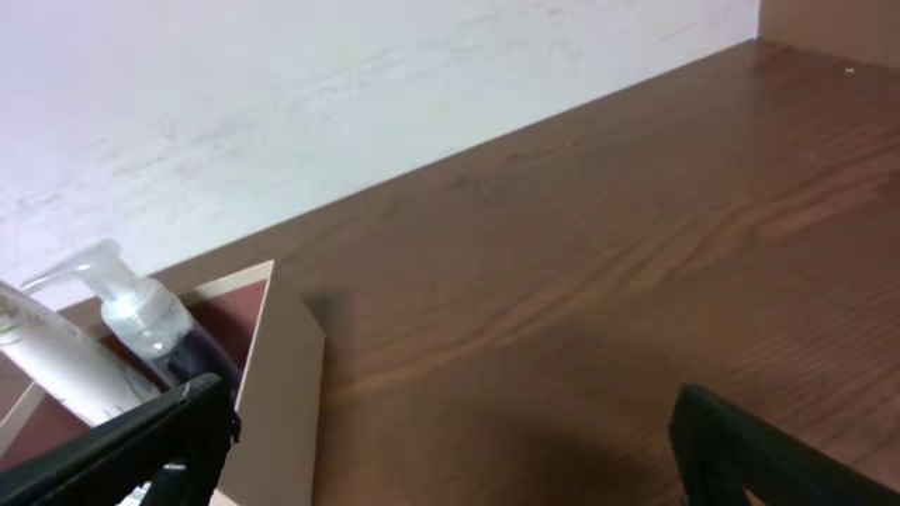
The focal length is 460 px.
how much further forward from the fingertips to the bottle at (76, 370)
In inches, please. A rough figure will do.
7 inches.
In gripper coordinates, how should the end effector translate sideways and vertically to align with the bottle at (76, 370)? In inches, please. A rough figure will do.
Left: 10 inches / down: 5 inches.
